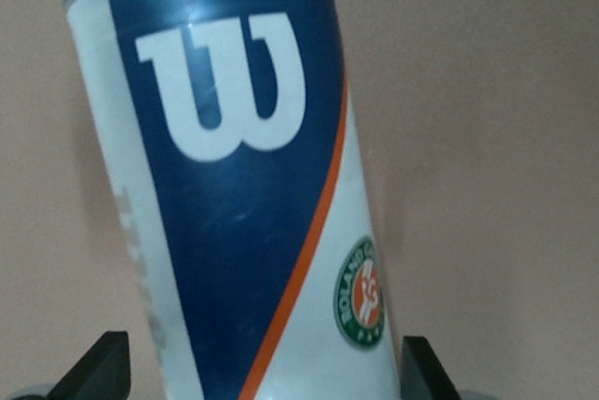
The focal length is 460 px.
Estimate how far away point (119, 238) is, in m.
0.184
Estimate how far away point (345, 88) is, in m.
0.116
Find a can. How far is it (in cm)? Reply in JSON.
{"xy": [238, 204], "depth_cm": 10.4}
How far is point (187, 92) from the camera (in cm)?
10.0
